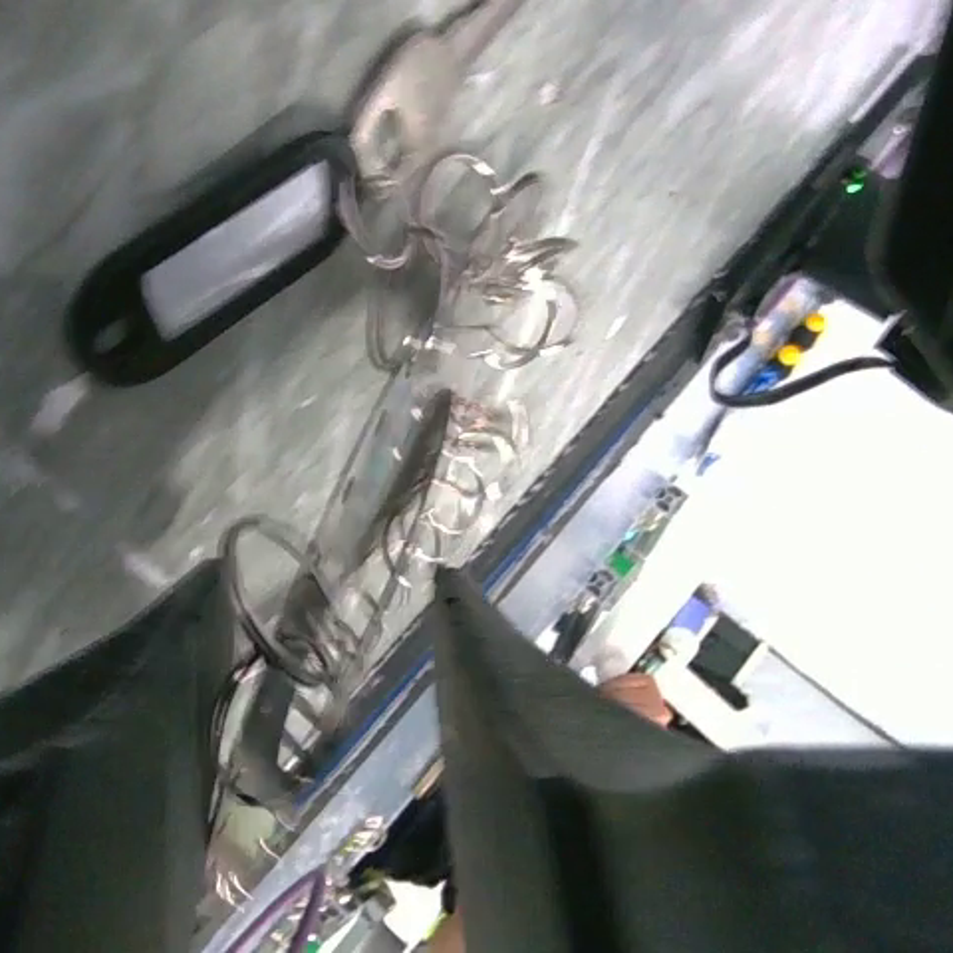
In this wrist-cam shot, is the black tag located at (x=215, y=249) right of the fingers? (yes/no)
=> No
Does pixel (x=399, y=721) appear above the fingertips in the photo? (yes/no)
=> No
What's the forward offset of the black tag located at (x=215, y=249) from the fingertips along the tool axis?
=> 0.7 inches
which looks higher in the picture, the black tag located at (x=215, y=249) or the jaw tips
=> The black tag located at (x=215, y=249)
